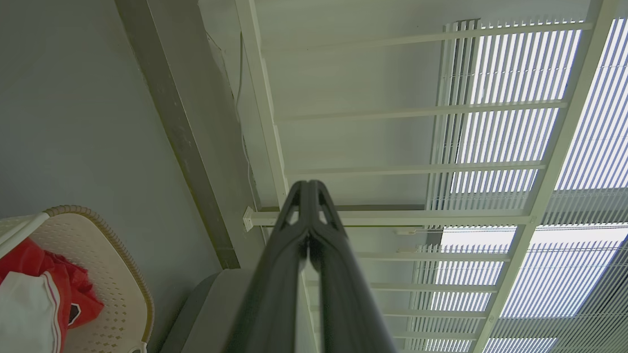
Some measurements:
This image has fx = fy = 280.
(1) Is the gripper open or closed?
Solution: The gripper is closed, with its fingers together.
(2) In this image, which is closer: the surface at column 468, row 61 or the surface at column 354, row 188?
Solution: surface at column 468, row 61
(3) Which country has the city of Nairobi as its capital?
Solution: Nairobi is the capital of Kenya.
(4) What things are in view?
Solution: Gripper, basket, red and white cloth, pale metal bars, window blinds, cable
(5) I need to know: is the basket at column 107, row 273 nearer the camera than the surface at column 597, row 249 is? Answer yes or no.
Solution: Yes.
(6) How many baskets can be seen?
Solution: One basket
